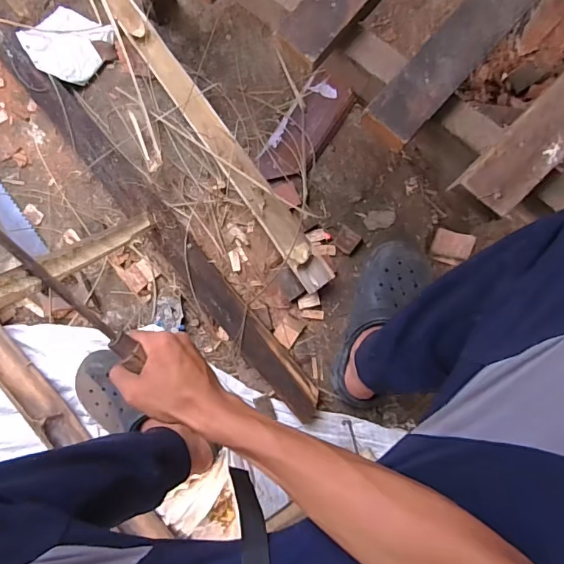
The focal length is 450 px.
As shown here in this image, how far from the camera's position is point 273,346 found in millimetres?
773

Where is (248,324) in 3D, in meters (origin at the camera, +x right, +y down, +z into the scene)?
(-0.064, 0.072, 0.761)

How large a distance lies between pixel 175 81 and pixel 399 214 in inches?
18.34

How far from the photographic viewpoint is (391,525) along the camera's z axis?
0.35 metres

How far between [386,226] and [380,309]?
162 mm

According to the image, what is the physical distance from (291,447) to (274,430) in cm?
1.9

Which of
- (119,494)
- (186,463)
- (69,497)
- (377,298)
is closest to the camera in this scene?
(69,497)

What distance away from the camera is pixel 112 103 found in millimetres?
804

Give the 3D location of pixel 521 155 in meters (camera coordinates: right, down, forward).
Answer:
(0.234, -0.128, 0.501)

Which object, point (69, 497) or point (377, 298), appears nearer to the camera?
point (69, 497)

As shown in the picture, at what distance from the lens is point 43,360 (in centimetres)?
75.2

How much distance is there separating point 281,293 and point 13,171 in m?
0.57

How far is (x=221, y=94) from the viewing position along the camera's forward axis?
2.678 ft

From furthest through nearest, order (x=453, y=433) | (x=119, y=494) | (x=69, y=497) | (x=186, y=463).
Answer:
(x=186, y=463)
(x=119, y=494)
(x=69, y=497)
(x=453, y=433)

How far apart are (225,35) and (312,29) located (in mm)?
390

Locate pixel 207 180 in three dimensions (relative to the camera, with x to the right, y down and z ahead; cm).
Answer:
(-14.2, -18.7, 80.7)

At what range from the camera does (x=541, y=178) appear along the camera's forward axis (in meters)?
0.51

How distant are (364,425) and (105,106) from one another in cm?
75.1

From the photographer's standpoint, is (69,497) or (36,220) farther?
(36,220)

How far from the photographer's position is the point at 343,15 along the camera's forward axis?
51.1cm

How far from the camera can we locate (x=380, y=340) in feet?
2.05

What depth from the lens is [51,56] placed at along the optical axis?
0.77 metres
